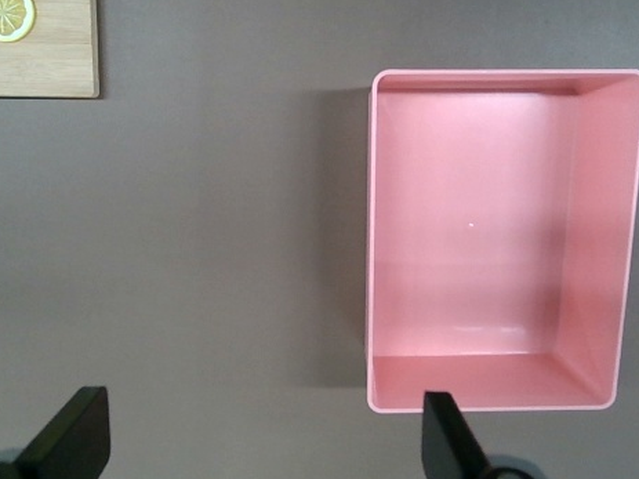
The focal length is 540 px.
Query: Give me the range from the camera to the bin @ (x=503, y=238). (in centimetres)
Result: 59.1 cm
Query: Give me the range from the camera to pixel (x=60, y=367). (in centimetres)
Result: 61.1 cm
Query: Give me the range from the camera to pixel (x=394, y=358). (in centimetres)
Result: 61.6 cm
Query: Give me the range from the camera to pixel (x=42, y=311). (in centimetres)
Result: 59.4 cm
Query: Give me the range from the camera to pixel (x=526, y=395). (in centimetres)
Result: 54.6 cm
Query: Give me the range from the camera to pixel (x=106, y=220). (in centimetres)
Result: 57.2 cm
